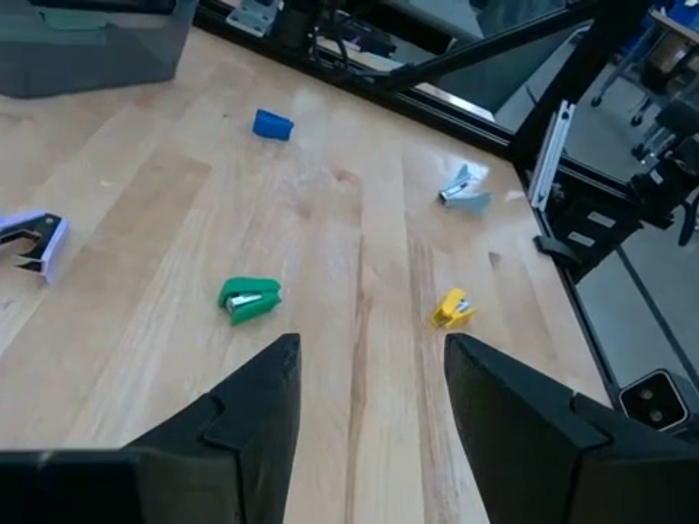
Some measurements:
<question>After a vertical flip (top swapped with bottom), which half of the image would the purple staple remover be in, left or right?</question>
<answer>left</answer>
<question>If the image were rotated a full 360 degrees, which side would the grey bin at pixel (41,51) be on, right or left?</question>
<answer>left</answer>
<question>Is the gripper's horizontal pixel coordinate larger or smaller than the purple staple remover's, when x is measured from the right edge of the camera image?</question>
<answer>smaller</answer>
